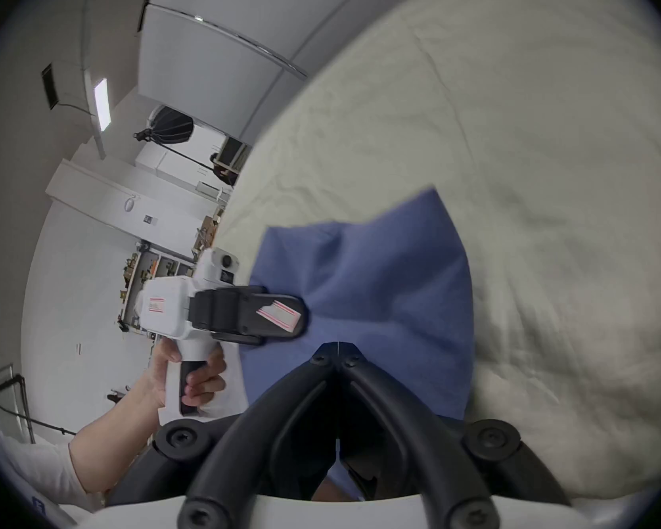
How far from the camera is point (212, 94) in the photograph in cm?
131.2

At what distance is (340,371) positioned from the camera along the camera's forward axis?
0.284 feet

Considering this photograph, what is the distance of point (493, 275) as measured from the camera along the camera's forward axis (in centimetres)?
9.8

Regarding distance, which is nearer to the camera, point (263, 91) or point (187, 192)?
point (263, 91)

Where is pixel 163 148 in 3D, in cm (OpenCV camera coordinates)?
(-459.4, -307.3, 452.5)

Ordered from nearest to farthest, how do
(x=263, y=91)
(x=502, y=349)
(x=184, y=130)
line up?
(x=502, y=349) → (x=263, y=91) → (x=184, y=130)

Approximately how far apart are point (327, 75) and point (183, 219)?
585.4 centimetres

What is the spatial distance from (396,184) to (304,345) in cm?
15.2

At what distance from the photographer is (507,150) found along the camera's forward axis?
101mm

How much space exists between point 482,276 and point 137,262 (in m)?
6.223

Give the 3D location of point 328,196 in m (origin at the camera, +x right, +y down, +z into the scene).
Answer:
(-0.003, -0.081, 0.261)

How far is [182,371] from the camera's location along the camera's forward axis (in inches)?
8.06

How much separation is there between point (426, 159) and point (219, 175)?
506.6 centimetres

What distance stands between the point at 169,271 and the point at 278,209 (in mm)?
5827

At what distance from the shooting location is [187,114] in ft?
4.948

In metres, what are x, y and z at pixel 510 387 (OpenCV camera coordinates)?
(0.084, 0.060, 0.074)

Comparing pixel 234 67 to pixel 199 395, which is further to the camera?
pixel 234 67

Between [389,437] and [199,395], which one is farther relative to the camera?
[199,395]

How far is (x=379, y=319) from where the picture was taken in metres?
0.135

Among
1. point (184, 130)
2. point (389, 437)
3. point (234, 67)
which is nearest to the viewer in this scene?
point (389, 437)

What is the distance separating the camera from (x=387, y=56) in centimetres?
25.1

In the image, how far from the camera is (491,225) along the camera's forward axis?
10.5 centimetres

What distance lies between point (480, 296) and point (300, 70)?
166.6cm
